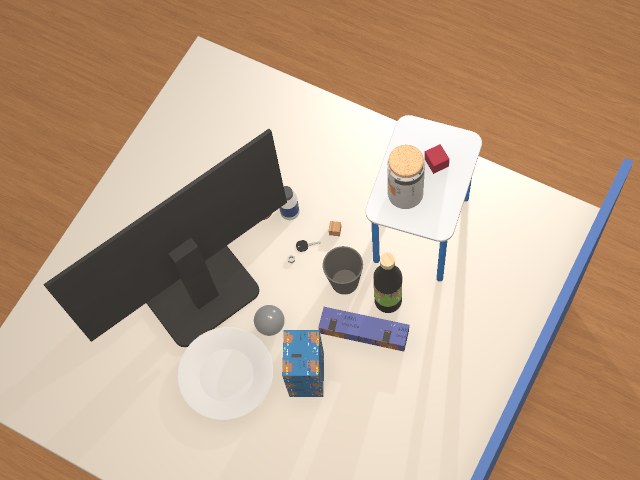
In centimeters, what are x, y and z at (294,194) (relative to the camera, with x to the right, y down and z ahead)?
(-5.6, -10.1, 233.5)

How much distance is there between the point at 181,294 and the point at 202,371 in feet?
0.603

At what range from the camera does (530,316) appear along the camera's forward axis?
2268 mm

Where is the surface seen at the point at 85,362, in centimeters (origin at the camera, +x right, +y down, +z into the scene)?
(-51.0, 26.6, 229.2)

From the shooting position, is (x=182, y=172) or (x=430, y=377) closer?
(x=430, y=377)

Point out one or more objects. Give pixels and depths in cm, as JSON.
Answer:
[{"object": "cup", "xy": [343, 269], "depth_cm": 233.4}, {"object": "bottle", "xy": [387, 284], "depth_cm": 215.3}]

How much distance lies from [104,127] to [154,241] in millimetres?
1339

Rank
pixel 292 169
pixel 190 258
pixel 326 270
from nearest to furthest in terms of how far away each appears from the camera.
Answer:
pixel 190 258 → pixel 326 270 → pixel 292 169

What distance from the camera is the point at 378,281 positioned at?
215.9 centimetres

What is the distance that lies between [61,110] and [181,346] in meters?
1.286

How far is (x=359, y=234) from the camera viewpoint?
2.372 metres

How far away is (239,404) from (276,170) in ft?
1.658

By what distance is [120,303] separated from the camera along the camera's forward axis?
2.110 metres

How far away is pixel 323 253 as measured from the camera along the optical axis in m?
2.359

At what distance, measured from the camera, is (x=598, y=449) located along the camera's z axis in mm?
2756

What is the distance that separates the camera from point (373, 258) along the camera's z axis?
2.325 meters

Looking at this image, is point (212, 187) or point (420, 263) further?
point (420, 263)

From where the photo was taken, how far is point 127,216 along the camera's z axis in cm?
242.8
